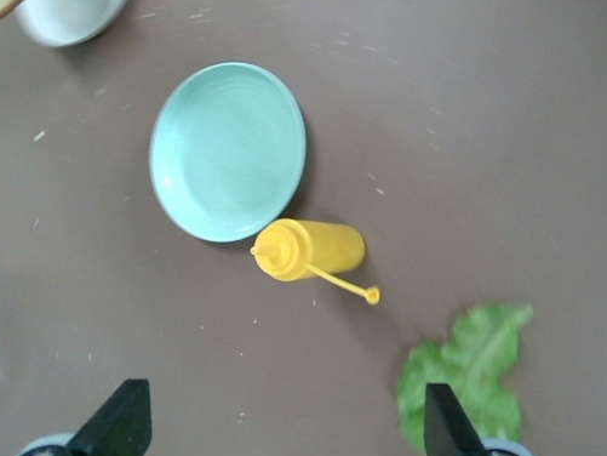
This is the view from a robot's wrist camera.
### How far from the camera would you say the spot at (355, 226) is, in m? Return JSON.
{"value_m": 0.482}

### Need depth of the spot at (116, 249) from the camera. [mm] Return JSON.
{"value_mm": 617}

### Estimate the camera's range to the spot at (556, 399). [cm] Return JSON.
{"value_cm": 40.2}

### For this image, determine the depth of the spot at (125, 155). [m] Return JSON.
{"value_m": 0.614}

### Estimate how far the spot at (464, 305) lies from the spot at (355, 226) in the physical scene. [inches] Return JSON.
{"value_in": 5.2}

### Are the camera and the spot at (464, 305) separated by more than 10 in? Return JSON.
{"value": true}

